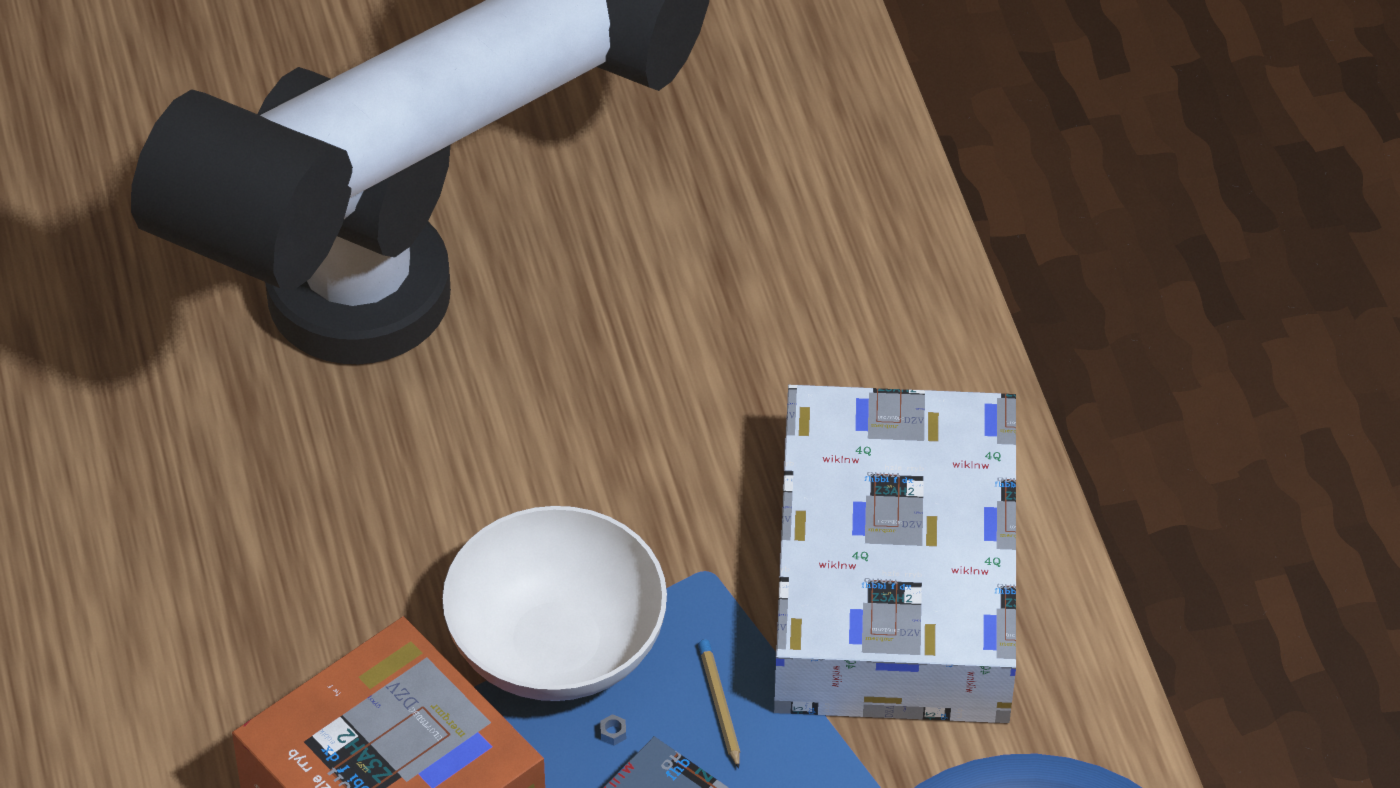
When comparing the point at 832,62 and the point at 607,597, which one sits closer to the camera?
the point at 607,597

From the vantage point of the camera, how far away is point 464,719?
2494 millimetres

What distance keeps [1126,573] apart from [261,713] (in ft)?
4.08

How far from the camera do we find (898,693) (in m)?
2.56

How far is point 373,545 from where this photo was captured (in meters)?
2.67

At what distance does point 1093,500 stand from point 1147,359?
171 millimetres

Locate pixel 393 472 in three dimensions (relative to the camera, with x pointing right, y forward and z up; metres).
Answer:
(-0.205, 2.702, -0.053)

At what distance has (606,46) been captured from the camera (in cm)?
269.7

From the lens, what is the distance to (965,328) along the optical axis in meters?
2.78

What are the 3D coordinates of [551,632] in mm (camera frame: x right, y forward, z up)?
(-96, 2616, -155)

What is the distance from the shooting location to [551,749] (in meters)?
2.57

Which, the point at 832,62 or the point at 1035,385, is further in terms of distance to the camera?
the point at 832,62

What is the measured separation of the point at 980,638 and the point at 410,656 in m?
0.36

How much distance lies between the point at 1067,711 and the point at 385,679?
0.44 meters

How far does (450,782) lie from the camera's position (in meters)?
2.47

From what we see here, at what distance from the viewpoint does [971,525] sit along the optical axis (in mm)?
2595

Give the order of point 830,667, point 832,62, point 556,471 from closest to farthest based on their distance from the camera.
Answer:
point 830,667 < point 556,471 < point 832,62
